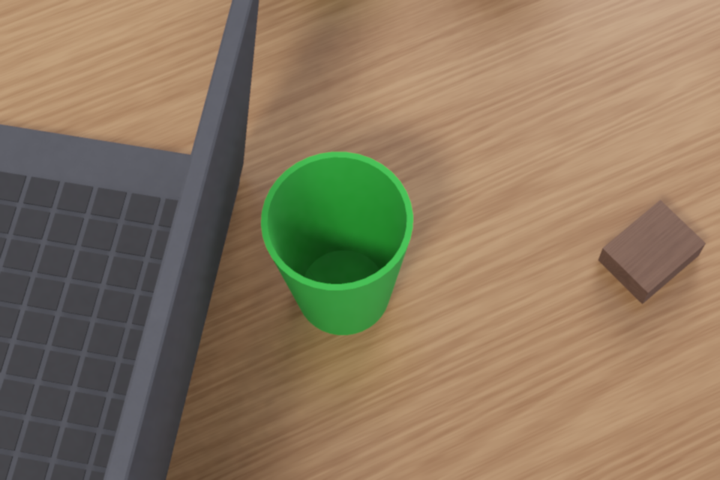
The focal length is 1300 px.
Operator: Camera-to-block located at (651, 251) range (inches)?
Robot: 26.9 inches.
Operator: Where along the depth axis is the cup located at (338, 238), counting from the camera (inches)?
Robot: 27.2 inches.
Operator: What's the distance from my viewpoint to the point at (582, 188) (inches)?
Robot: 28.2 inches.
Operator: Give the depth of the point at (295, 71) relative to the camera. Report lengths in inches.
Robot: 29.6 inches.
Operator: distance from camera to the point at (650, 399) (inches)?
Robot: 26.3 inches.
Operator: Range to the point at (250, 394) (inches)?
Robot: 26.5 inches.
